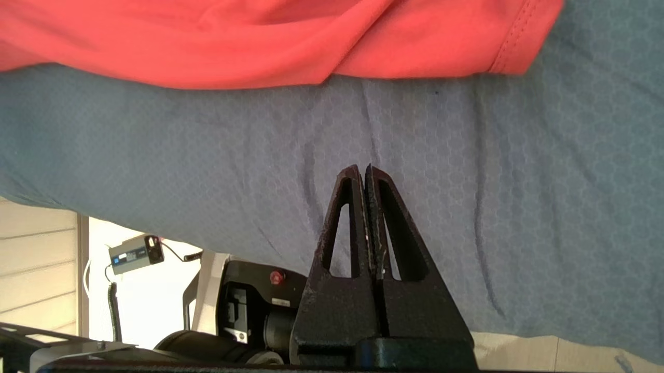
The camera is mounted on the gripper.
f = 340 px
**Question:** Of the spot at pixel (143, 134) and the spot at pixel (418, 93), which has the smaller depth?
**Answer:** The spot at pixel (418, 93)

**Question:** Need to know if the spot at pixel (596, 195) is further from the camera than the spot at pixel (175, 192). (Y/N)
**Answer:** N

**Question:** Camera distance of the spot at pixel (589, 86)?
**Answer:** 14.6 cm

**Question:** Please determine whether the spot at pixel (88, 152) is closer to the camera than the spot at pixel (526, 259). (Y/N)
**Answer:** N

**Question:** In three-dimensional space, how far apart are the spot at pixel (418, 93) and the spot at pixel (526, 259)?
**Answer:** 10.2 cm

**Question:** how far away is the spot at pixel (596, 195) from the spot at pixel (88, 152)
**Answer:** 39.8 cm

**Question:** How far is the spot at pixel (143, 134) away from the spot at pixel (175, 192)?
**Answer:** 5.6 cm

